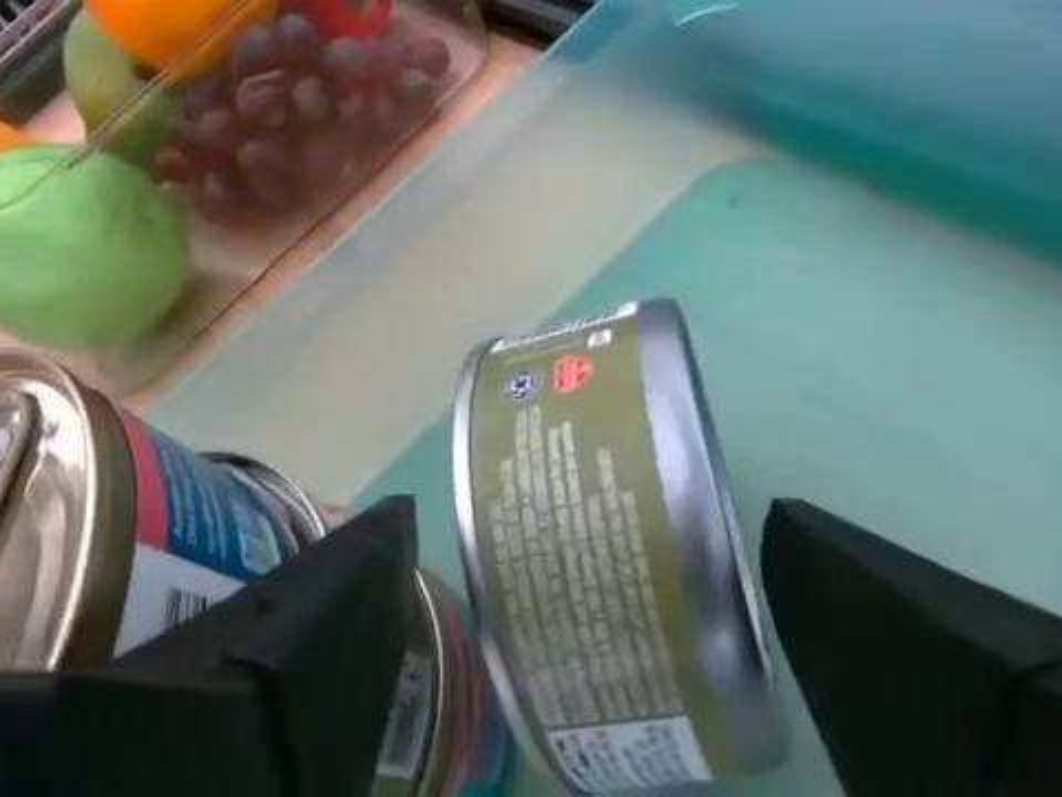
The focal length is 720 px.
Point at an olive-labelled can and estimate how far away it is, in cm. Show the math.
Location: (605, 532)
Edge pixels: (470, 594), (736, 526)
Size in pixels = √((736 - 470)² + (594 - 526)²) = 275 px
Actual size ≈ 3.8 cm
Distance from the camera = focal length × actual size / size in pixels = 720 × 3.8 / 275 = 9.9 cm
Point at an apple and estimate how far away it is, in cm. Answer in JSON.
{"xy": [69, 244], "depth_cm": 25.1}
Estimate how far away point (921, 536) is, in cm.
15.2
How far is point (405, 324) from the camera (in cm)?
25.2
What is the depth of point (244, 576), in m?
0.104
